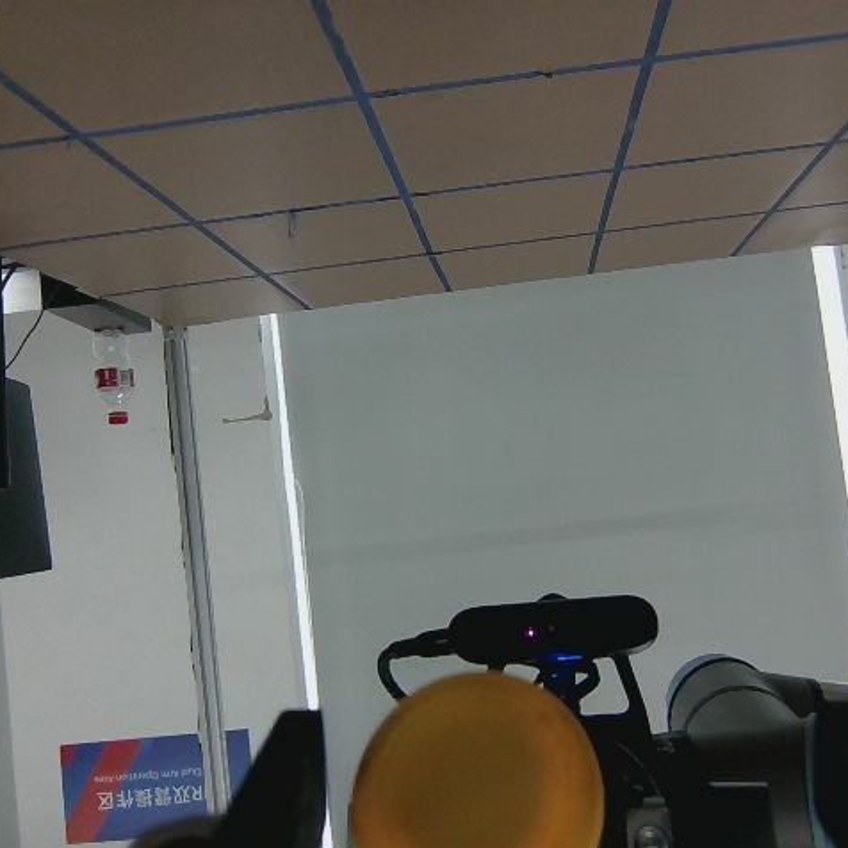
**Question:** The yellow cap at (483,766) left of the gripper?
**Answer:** Yes

